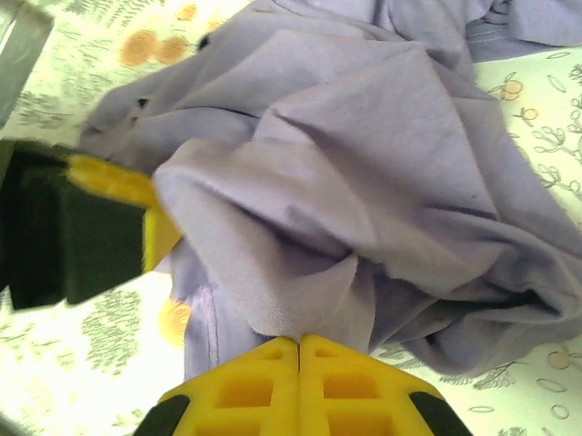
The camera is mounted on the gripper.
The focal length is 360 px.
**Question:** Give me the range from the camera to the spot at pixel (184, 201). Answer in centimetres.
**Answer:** Roughly 12 centimetres.

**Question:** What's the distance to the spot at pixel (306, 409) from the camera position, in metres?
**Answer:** Roughly 0.06 metres.

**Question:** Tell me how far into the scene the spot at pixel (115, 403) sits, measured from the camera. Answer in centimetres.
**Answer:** Roughly 24 centimetres.

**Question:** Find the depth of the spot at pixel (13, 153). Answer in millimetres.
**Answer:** Roughly 151 millimetres.

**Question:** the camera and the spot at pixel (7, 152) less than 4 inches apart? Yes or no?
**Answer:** No.

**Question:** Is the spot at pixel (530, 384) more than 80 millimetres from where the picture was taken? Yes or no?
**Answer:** Yes.

